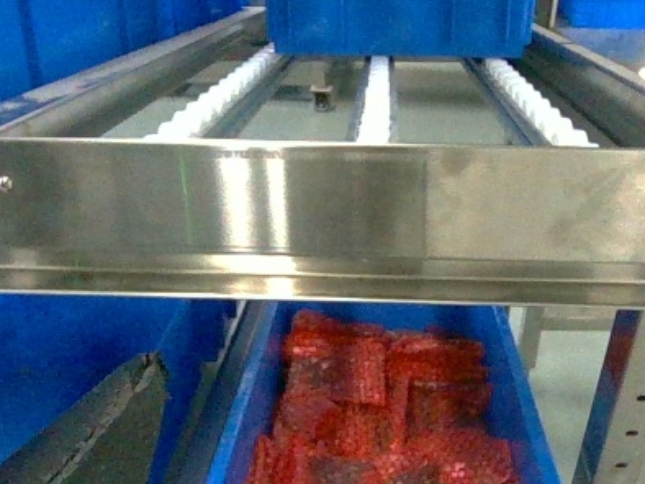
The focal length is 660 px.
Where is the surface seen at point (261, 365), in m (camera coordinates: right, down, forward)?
(-0.077, 0.156, 0.845)

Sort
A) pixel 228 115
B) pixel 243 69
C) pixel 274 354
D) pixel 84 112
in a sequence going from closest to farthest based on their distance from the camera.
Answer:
1. pixel 84 112
2. pixel 228 115
3. pixel 243 69
4. pixel 274 354

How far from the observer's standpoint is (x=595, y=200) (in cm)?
34.9

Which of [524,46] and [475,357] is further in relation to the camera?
[475,357]

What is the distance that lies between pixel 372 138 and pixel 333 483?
433 millimetres

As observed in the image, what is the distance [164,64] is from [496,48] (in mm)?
397

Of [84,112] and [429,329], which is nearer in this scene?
[84,112]

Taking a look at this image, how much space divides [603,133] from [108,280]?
0.433 meters

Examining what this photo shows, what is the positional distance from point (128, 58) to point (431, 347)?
56.6 centimetres

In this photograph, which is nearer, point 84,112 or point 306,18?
point 84,112

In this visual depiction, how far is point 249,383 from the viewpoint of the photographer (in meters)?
0.797

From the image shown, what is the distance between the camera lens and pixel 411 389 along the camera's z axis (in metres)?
0.924

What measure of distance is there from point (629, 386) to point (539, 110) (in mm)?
277

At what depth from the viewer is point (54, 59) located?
577 millimetres

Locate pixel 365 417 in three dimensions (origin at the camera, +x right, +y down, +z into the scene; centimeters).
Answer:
(5.7, 22.8, 85.7)

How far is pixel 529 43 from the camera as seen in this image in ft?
2.696

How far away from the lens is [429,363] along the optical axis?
0.943 m

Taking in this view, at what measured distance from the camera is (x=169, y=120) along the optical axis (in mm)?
508

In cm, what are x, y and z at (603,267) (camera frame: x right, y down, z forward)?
(15.9, 1.5, 36.4)

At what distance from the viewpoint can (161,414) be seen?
0.338ft

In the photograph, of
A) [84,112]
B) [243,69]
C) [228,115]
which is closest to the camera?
[84,112]

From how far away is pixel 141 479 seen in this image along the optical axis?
0.094 meters

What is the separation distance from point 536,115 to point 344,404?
0.490 metres
